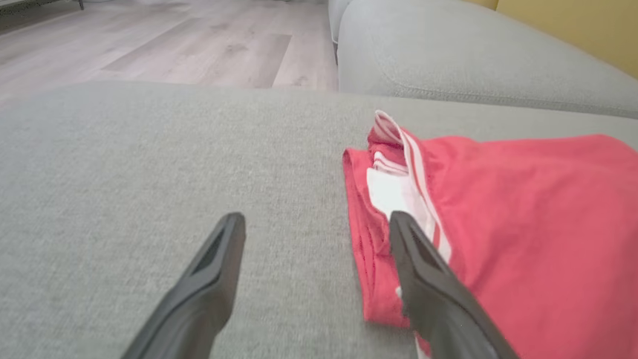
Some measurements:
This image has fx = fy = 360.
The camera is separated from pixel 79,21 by 215 centimetres.
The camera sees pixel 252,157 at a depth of 27 centimetres.
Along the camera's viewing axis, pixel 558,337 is 14 centimetres out.
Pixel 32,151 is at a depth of 27 centimetres.
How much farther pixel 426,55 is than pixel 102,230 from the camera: 47 centimetres.
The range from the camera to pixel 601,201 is 19 centimetres.
